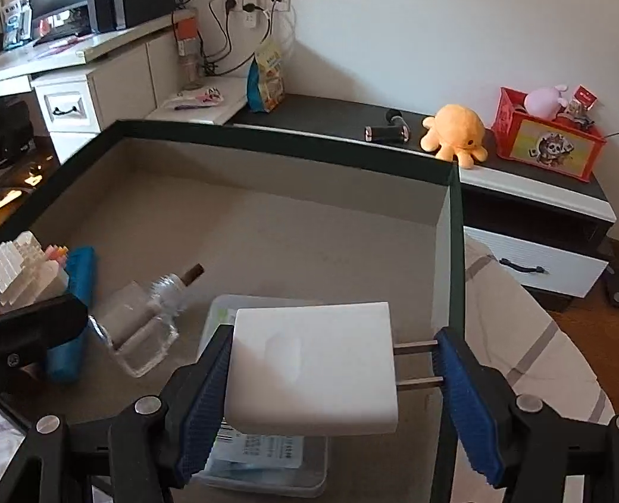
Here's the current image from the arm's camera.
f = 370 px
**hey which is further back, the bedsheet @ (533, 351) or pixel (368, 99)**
pixel (368, 99)

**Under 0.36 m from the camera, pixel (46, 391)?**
yes

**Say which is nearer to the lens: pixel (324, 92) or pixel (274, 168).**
pixel (274, 168)

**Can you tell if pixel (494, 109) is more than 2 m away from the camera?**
no

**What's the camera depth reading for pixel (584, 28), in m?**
0.752 m

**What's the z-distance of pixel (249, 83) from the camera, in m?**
1.053 m

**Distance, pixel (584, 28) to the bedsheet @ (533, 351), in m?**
1.202 m

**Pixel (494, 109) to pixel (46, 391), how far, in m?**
1.311 m

